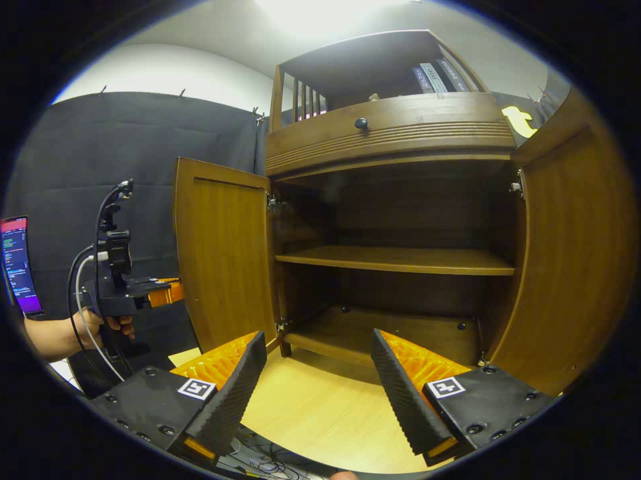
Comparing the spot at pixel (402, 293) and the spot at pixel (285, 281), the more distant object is the spot at pixel (402, 293).
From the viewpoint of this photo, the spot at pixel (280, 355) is 602 millimeters away.
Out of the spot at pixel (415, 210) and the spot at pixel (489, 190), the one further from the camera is the spot at pixel (415, 210).
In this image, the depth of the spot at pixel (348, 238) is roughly 822 millimeters.
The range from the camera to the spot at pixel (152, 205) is 967 millimeters.
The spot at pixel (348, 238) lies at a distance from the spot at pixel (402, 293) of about 321 millimeters.
